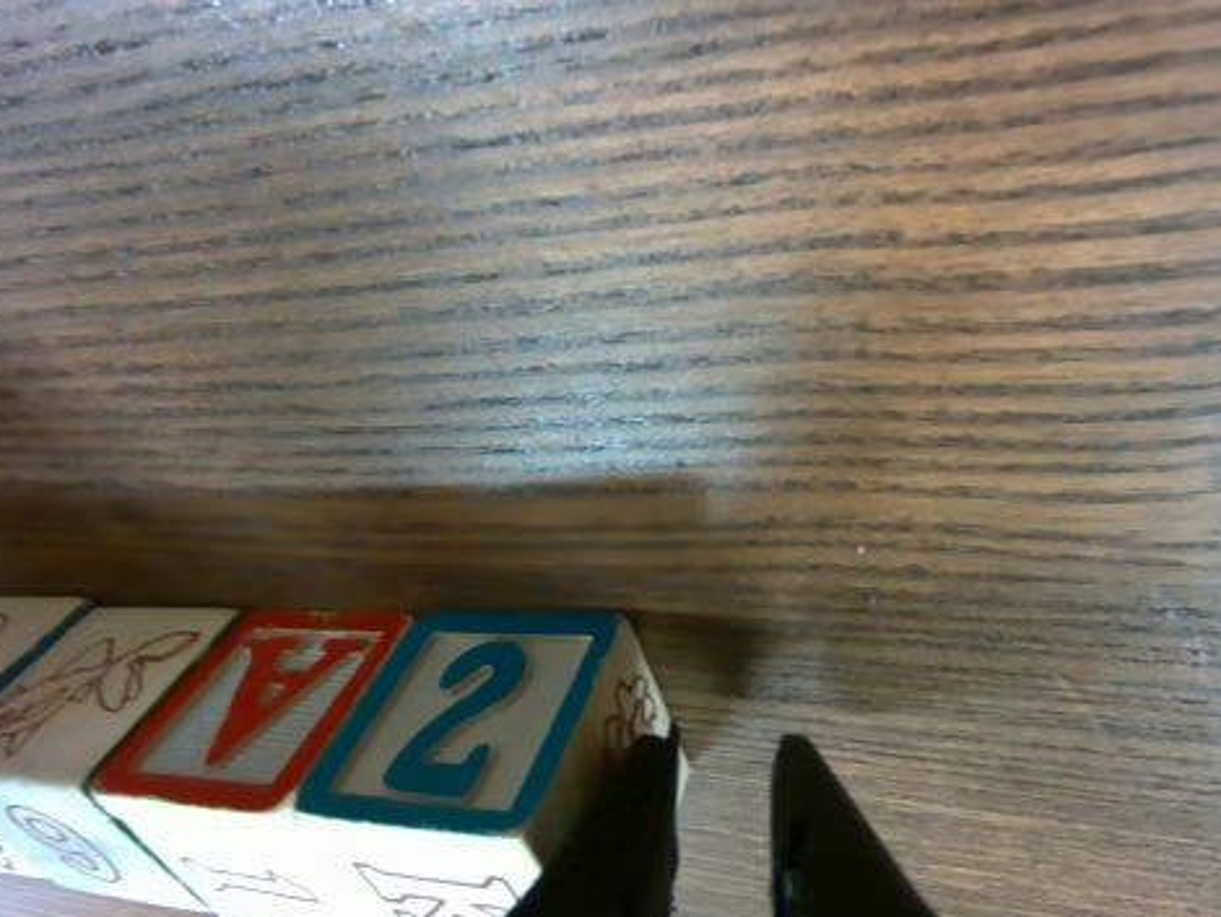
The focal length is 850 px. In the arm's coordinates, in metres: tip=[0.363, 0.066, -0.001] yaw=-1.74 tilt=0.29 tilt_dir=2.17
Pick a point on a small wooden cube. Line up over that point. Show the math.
Small wooden cube: at (16, 762)
Where the gripper would land: (739, 700)
Gap right in the image ≈ -0.083 m
Gap up in the image ≈ -0.005 m
Image right, in the arm's axes = (cos(yaw), sin(yaw)) = (cos(-1.74), sin(-1.74)) = (-0.168, -0.986)
Image up, in the arm's axes = (-sin(yaw), cos(yaw)) = (0.986, -0.168)
Move = gap right × image right + gap up × image up = -0.083 × (-0.168, -0.986) + (-0.005) × (0.986, -0.168) = (0.009, 0.083) m
Target = tip + move = (0.363, 0.066) + (0.009, 0.083) = (0.372, 0.149) m
Distance to move = √(0.009² + 0.083²) = 0.083 m
Lined up to begin with (within 0.02 m)? 0.083 ≥ 0.02, so no
